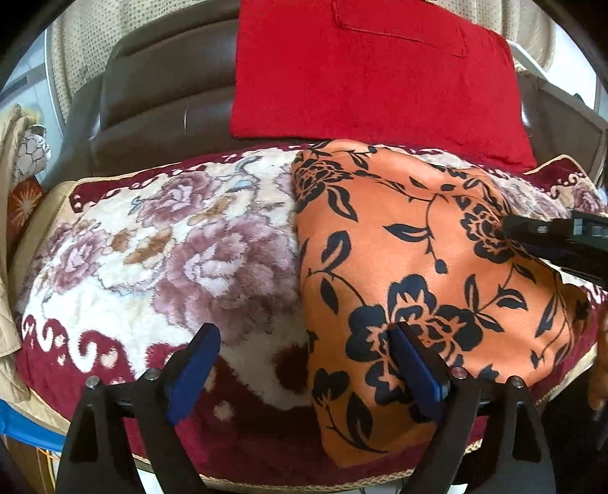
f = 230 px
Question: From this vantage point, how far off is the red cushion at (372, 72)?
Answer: Roughly 14.6 inches.

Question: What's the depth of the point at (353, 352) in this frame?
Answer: Somewhere near 3.9 inches.

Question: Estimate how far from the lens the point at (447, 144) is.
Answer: Its depth is about 16.7 inches.

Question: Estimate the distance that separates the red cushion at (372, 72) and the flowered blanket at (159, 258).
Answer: Approximately 21.2 inches.

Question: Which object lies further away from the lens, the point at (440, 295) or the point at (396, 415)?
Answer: The point at (440, 295), by depth.

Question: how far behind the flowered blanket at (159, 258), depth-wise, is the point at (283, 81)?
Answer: The point at (283, 81) sits 6.7 inches further back.

